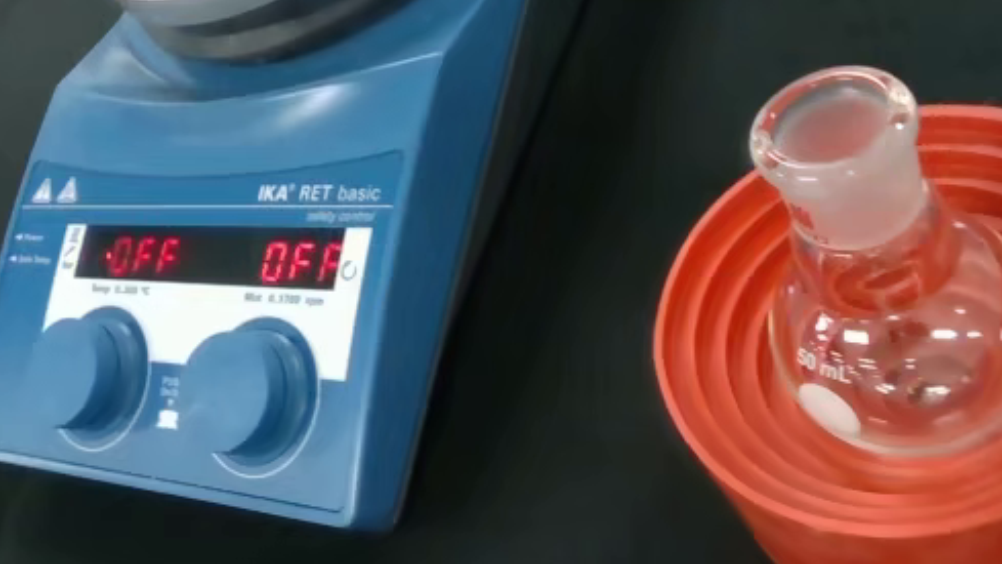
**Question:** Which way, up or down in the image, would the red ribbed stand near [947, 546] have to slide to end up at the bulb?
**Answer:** up

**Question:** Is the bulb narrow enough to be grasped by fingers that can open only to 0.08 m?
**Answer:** Yes

